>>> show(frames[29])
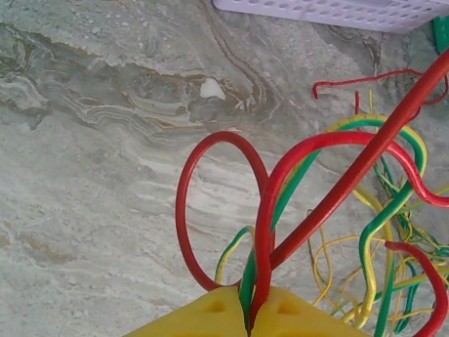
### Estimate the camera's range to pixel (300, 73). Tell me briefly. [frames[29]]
Approximately 35.4 cm.

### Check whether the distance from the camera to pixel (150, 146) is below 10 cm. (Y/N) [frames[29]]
N

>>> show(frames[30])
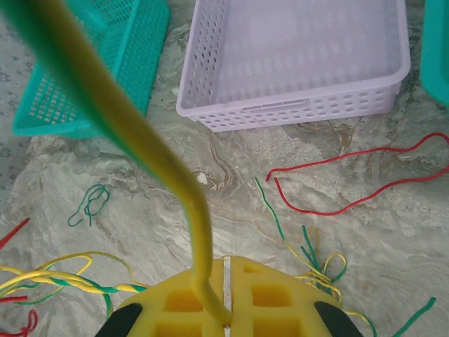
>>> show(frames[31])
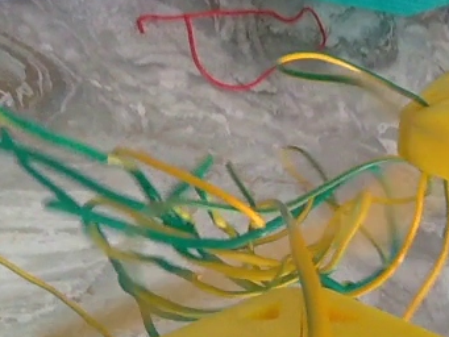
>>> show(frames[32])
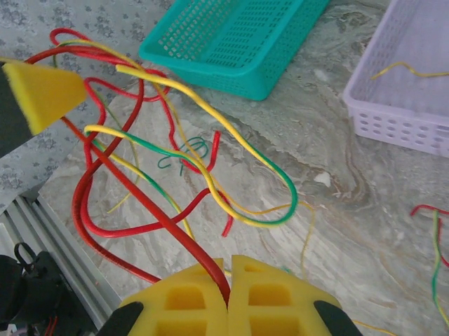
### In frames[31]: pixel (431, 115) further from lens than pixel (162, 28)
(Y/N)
N

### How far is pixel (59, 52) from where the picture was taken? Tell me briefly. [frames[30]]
3.1 cm.

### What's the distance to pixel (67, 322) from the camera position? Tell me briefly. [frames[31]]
Its depth is about 27.6 cm.

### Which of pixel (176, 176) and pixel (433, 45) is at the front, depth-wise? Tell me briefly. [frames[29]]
Going with pixel (176, 176).

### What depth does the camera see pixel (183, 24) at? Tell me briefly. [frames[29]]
The camera is 31.5 cm from pixel (183, 24).

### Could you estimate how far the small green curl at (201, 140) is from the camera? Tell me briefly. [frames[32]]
It's 46.7 cm away.

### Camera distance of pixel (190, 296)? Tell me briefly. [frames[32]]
Depth: 7.2 cm.

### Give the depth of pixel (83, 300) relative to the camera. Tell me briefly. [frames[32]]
Estimated at 41.9 cm.

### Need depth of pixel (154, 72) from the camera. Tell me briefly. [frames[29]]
Pixel (154, 72) sits about 29.7 cm away.

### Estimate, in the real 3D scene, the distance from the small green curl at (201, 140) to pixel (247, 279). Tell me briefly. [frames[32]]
My estimate is 40.3 cm.

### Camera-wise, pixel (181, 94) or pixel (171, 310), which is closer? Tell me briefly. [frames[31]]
Pixel (171, 310) is closer.

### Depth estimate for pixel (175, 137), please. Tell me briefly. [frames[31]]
34.4 cm or so.

